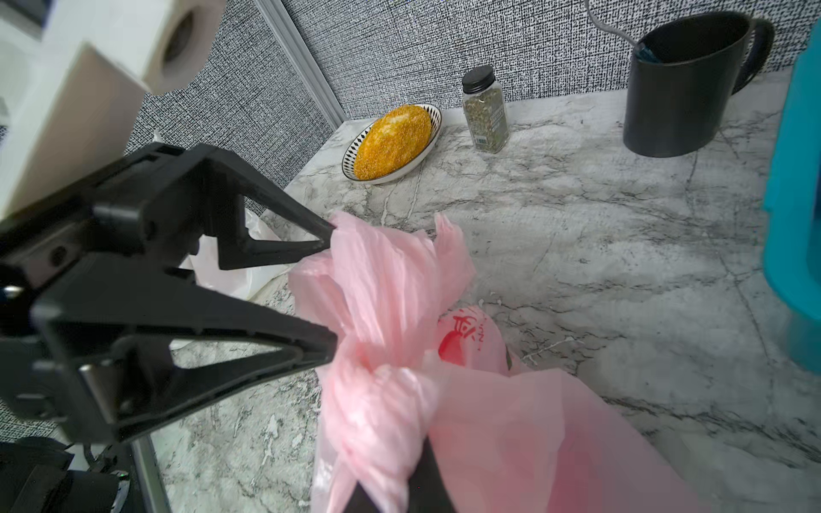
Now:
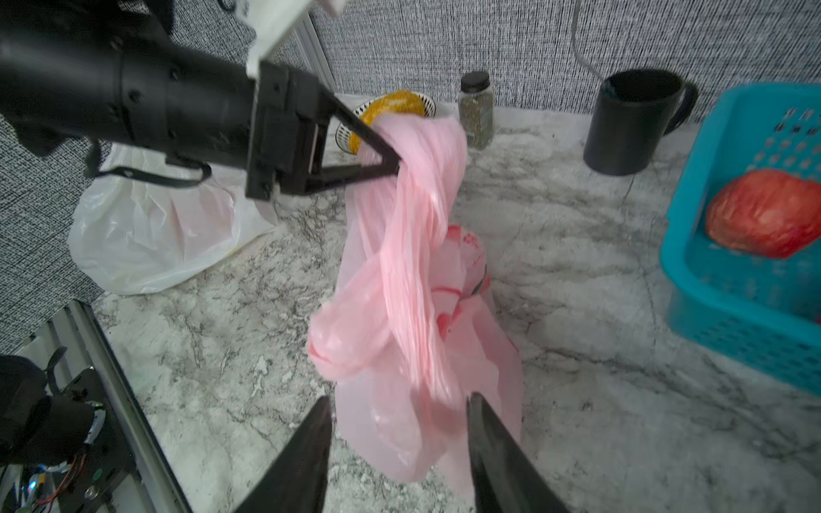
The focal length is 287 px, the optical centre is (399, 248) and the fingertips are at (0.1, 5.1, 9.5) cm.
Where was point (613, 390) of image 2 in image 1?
[716, 461]
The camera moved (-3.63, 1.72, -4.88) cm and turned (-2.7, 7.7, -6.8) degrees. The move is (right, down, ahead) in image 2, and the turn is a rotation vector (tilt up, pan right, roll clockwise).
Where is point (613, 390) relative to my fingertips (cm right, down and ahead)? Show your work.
Match in image 1: (716, 461)
Lens distortion: small
Corrected for the turn = (716, 461) rotated by (2.7, -7.7, 6.8) degrees = (612, 446)
Parallax in y = 446 - 390 = 56 px
Pixels from centre = 446 - 248 = 198 px
Depth = (focal length × move down - pixels from centre × move ahead) / parallax = (287 × 1.72 - 198 × (-4.88)) / 56 = (493.64 - (-966.24)) / 56 = 1459.88 / 56 = 26.1 cm
Right of the camera ≈ 19.5 cm
Down from the camera ≈ 12.1 cm
Offset = (right, down, depth) - fingertips = (19.5, 12.1, 26.1) - (0.1, 5.1, 9.5) = (19.4, 7.0, 16.6) cm
Is that point where the fingertips would close? no
